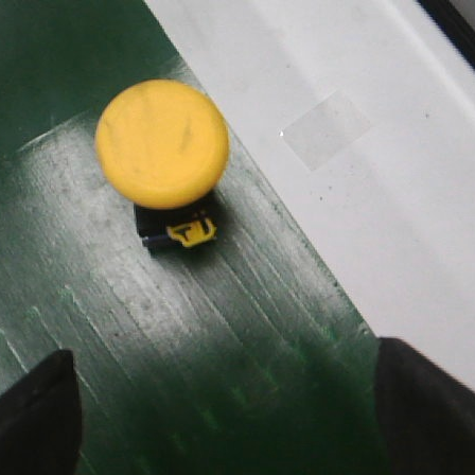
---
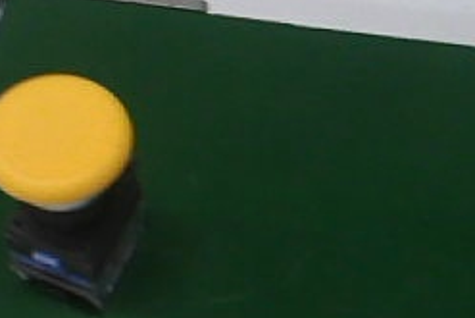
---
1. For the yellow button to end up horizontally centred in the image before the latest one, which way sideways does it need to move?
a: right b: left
a: right
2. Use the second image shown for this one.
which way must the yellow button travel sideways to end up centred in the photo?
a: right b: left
a: right
